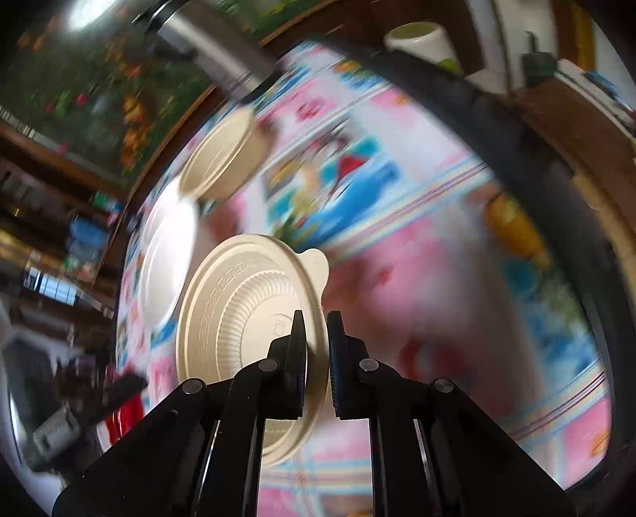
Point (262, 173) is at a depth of 10.7 in.
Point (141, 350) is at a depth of 13.6 in.
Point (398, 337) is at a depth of 5.3 in.
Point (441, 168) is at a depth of 6.0 in.
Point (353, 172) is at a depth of 7.7 in.
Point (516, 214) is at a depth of 4.4 in.
